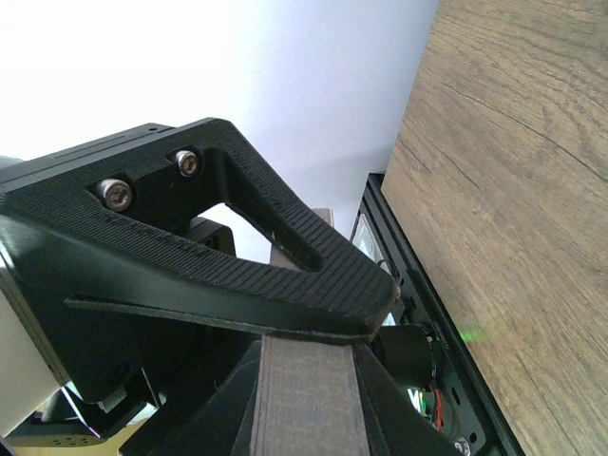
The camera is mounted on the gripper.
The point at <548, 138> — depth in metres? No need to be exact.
0.25 m

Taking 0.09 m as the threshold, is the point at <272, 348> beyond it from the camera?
no

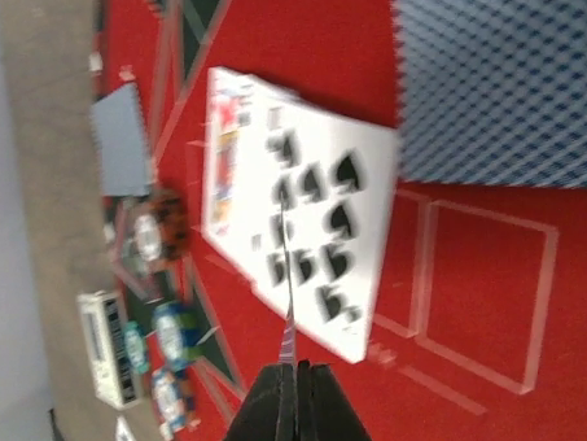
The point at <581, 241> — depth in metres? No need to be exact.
0.12 m

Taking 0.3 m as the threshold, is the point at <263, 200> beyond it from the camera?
no

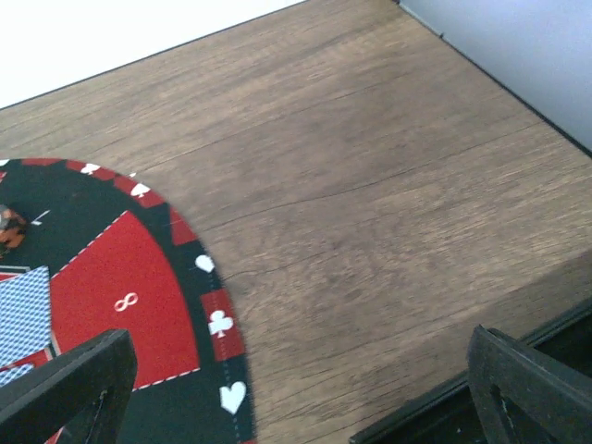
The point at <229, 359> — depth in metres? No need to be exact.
0.20 m

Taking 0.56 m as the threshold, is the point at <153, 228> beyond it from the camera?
no

